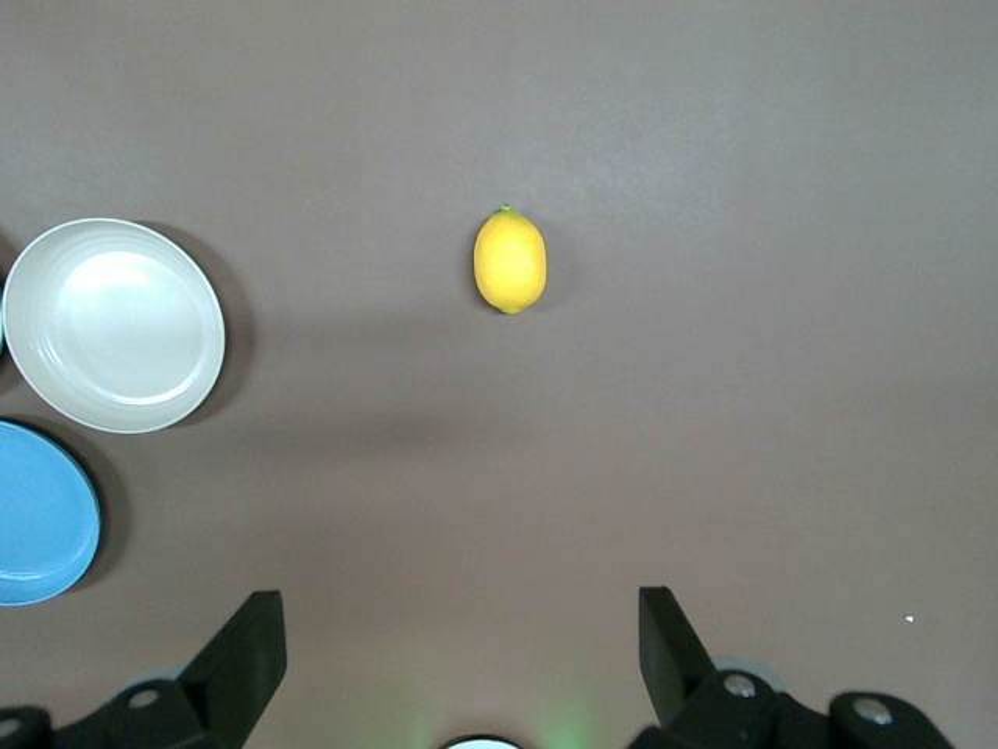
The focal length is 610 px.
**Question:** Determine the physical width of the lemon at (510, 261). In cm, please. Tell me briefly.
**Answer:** The span of the lemon at (510, 261) from edge to edge is 5.9 centimeters.

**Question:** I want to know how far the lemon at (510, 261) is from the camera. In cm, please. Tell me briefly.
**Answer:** From where the picture was taken, the lemon at (510, 261) is about 50.0 centimeters away.

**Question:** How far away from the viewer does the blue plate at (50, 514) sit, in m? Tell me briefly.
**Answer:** The range from the camera to the blue plate at (50, 514) is 0.599 meters.

